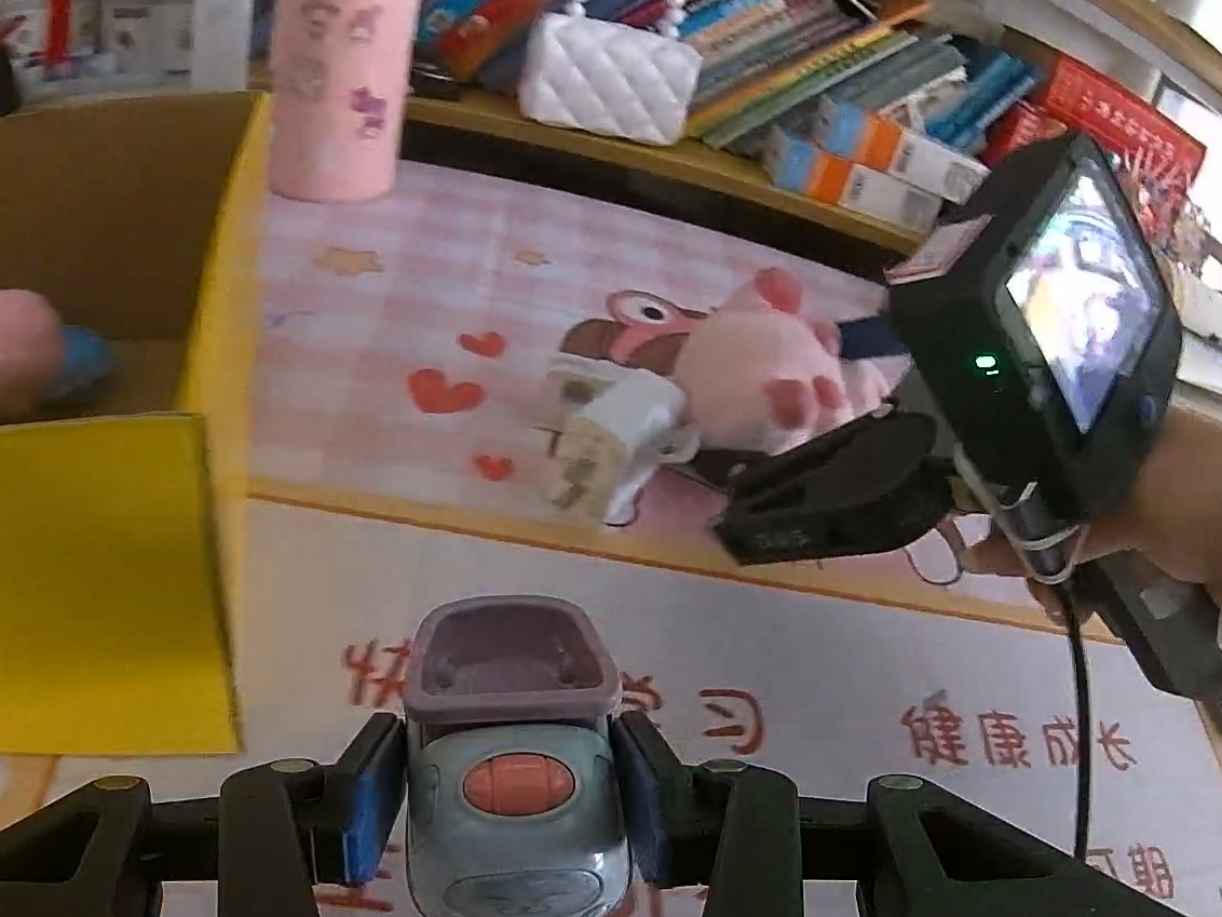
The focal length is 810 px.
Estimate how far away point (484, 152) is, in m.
0.573
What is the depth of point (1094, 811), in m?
0.253
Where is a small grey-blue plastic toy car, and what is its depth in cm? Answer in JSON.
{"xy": [517, 806], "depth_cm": 11.5}
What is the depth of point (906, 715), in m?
0.273
